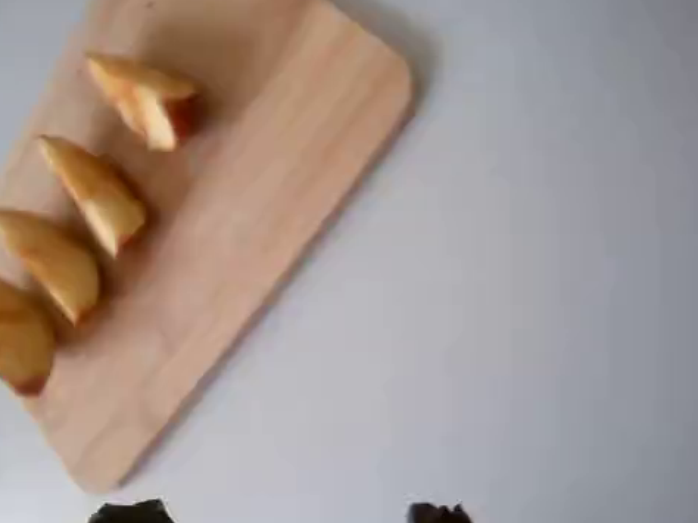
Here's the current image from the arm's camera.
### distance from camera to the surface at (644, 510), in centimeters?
It's roughly 15.1 cm from the lens.

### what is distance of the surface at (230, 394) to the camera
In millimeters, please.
Depth: 203 mm.

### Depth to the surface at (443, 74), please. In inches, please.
The depth is 7.3 in.

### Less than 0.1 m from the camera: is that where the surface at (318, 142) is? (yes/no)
no

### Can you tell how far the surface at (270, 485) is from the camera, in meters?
About 0.194 m from the camera.

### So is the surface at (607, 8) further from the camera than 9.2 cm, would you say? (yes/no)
yes

